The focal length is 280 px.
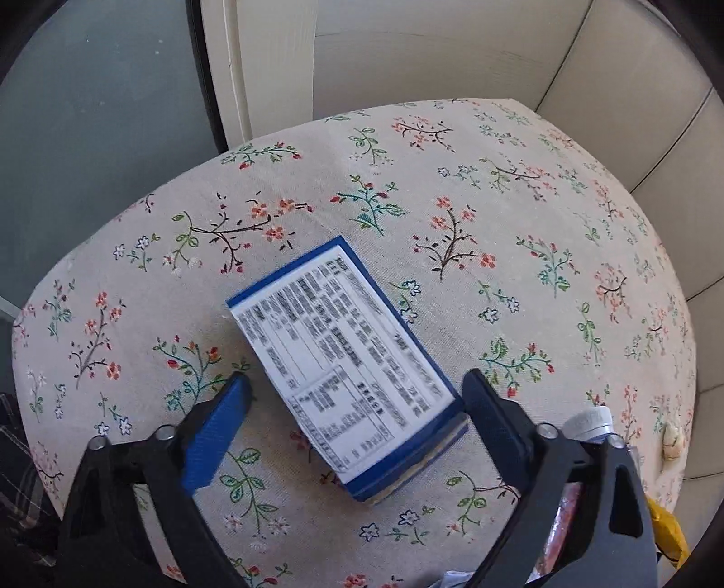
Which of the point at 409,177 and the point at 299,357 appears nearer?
the point at 299,357

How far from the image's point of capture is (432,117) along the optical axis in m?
0.20

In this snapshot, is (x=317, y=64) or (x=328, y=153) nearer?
(x=328, y=153)

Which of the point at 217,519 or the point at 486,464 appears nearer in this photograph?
the point at 217,519

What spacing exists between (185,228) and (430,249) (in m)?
0.14

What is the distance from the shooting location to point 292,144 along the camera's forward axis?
0.17m

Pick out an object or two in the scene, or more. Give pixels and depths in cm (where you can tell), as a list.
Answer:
- clear plastic bottle [588, 423]
- table [453, 149]: 18.6 cm
- yellow scrap [665, 529]
- small pale crumpled scrap [672, 441]
- blue box [349, 367]: 9.6 cm

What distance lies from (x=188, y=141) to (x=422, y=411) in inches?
9.50

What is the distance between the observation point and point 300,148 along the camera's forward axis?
165 millimetres

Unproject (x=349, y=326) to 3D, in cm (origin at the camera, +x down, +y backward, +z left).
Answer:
(1.0, -10.1, 0.3)

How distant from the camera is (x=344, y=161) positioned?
0.534 ft

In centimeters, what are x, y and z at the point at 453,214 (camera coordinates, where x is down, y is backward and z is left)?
(-5.2, -15.8, -5.9)

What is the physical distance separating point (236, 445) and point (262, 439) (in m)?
0.01

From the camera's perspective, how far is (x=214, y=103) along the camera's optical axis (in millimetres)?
138

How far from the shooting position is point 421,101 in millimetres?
217

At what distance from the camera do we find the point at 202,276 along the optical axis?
5.01 inches

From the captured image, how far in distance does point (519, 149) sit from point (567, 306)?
16.0 centimetres

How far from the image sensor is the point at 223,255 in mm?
133
